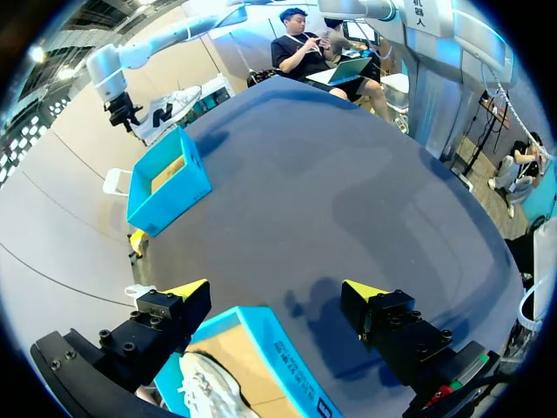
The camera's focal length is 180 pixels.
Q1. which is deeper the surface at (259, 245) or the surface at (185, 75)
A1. surface at (185, 75)

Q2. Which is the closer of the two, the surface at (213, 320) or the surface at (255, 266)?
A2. surface at (213, 320)

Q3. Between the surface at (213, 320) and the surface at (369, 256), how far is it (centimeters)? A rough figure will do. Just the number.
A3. 33

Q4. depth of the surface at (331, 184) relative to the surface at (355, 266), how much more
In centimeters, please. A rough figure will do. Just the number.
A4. 11

